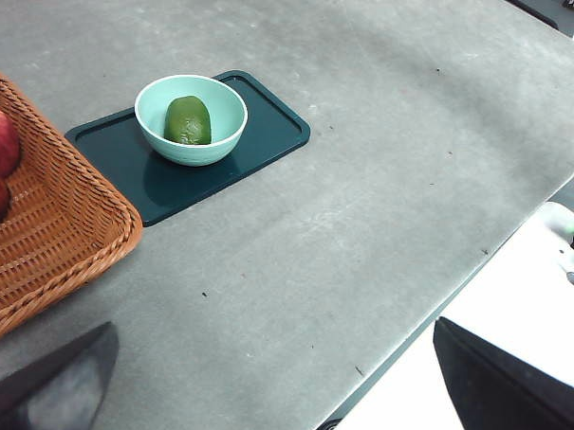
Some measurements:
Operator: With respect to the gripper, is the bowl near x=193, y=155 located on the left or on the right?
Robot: Left, I think.
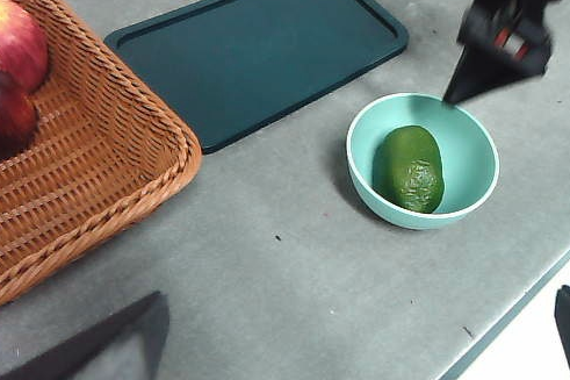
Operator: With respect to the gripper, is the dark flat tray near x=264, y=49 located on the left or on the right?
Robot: Left, I think.
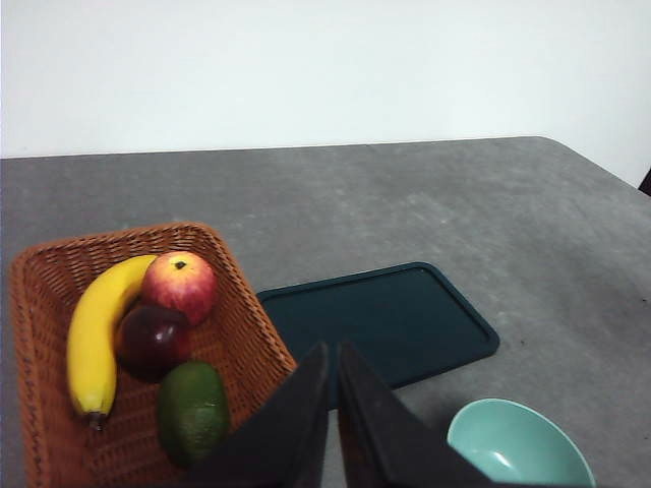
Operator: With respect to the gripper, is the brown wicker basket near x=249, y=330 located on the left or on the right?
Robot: Left, I think.
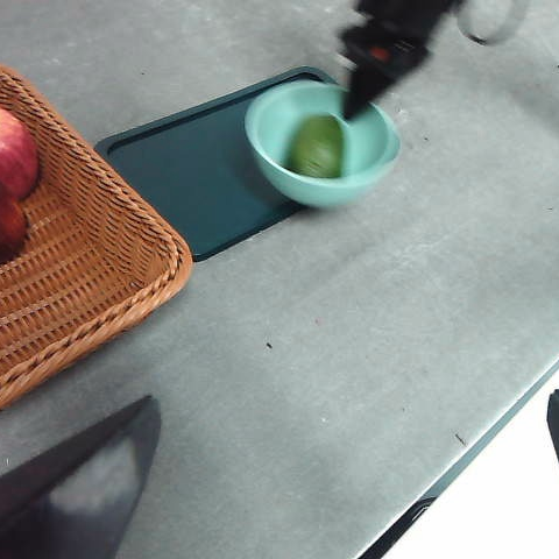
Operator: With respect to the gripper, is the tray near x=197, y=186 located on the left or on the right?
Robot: Left, I think.
